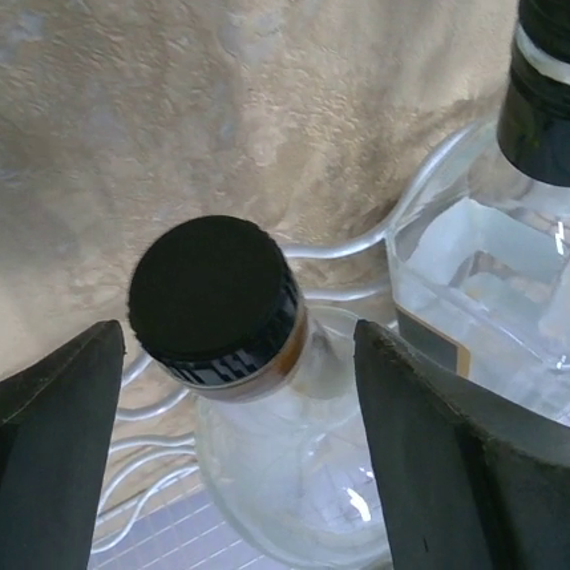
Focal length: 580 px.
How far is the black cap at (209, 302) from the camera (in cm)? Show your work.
True size: about 2.7 cm
Edges: (137, 339), (285, 264)
Apparent size = sqrt((285 - 137)^2 + (339 - 264)^2) = 166 px
Depth = focal length * true size / apparent size = 580 * 2.7 / 166 = 9.4 cm
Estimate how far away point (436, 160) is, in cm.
17.7
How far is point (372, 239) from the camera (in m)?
0.21
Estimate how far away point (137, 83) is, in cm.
12.7
